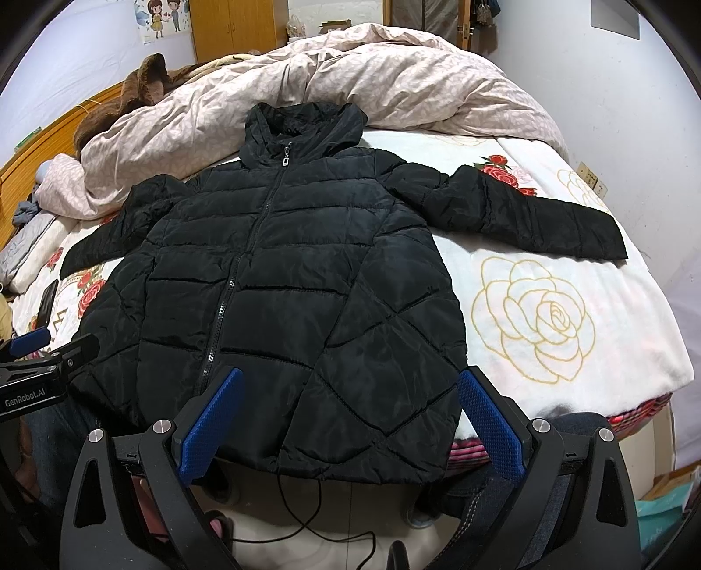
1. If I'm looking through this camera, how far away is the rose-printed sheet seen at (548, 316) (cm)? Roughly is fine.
About 27 centimetres.
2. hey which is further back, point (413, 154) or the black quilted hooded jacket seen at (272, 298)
Point (413, 154).
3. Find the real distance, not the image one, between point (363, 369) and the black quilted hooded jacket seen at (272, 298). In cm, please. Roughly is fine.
About 12 centimetres.
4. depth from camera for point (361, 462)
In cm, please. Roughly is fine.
About 19 centimetres.
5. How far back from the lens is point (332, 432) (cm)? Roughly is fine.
About 20 centimetres.
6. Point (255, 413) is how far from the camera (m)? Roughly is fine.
About 0.21 metres.
